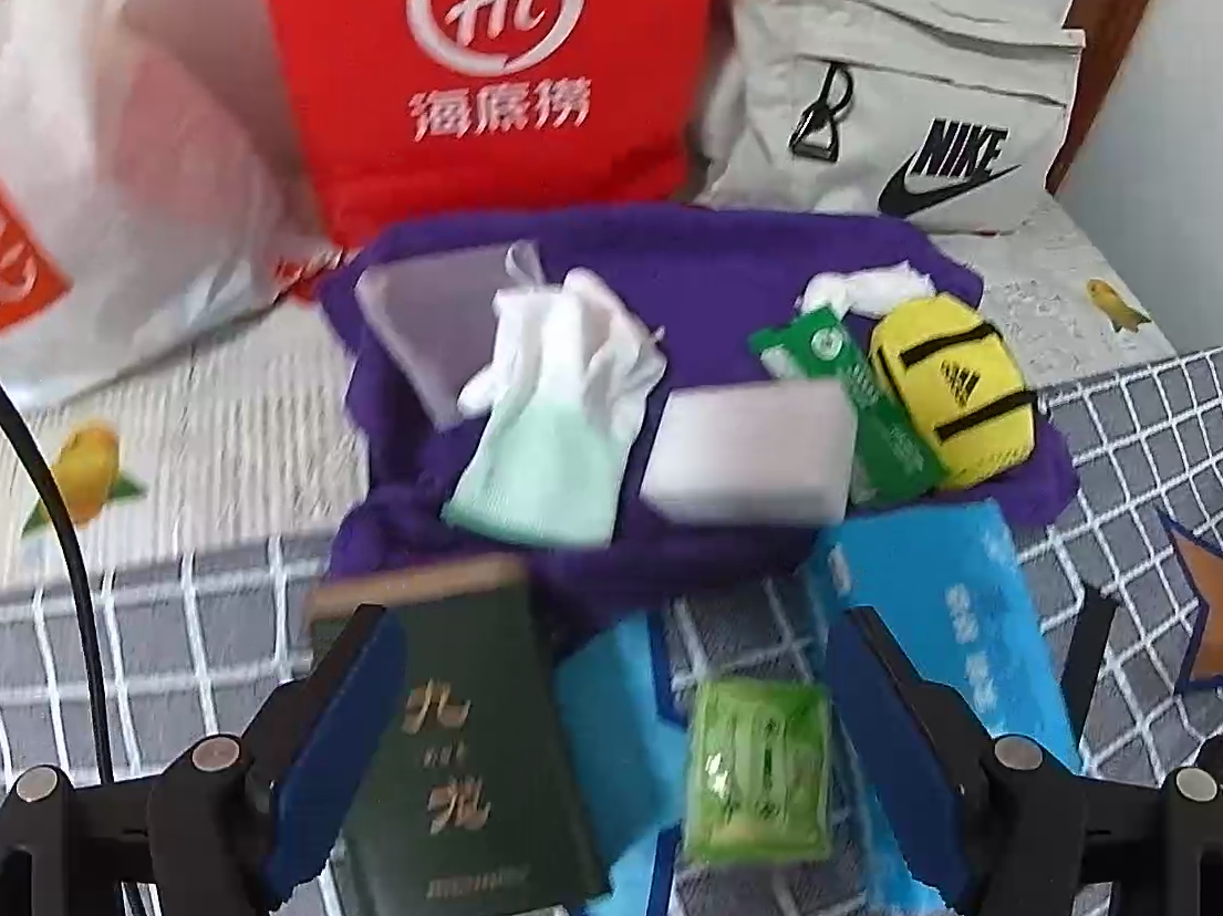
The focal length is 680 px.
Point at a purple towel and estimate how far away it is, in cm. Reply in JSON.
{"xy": [704, 276], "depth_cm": 38.7}
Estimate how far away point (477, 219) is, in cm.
35.8
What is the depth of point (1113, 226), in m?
0.59
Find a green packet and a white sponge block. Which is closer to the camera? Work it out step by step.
Green packet: at (759, 740), depth ≈ 23.0 cm
White sponge block: at (747, 450), depth ≈ 26.3 cm
Depths: 23.0 < 26.3
Closer to the camera: green packet
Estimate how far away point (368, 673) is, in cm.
9.4
